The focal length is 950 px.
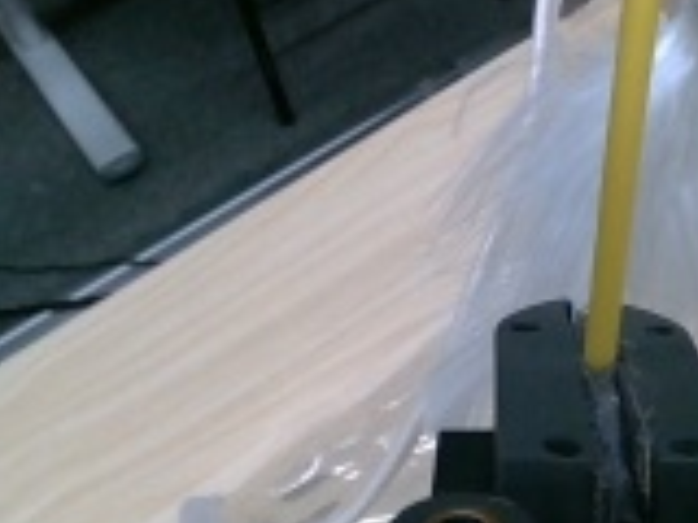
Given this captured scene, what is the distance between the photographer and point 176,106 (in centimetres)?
162.4

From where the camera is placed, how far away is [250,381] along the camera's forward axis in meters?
0.429

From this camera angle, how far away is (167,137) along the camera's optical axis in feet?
5.191

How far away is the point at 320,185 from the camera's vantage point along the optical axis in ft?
1.629

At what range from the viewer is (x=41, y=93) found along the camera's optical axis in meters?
1.716

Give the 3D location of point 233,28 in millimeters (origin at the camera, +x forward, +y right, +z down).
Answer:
(1726, -190, -400)

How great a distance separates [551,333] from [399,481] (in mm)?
278

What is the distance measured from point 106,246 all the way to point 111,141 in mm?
186

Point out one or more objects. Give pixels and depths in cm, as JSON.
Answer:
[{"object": "yellow wand", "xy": [639, 76], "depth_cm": 9.2}]

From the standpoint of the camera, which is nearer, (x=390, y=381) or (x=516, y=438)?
(x=516, y=438)

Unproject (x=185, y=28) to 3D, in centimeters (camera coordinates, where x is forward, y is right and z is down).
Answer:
(175.3, -27.4, -40.3)

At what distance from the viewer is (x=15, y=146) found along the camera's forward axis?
1645 millimetres

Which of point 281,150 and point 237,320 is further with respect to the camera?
point 281,150

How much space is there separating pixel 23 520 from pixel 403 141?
25.3 cm

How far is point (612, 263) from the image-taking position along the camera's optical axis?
100 millimetres

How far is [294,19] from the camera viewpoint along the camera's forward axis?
1.700 m

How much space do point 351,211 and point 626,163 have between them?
386 millimetres

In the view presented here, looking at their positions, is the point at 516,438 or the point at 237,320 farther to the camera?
the point at 237,320
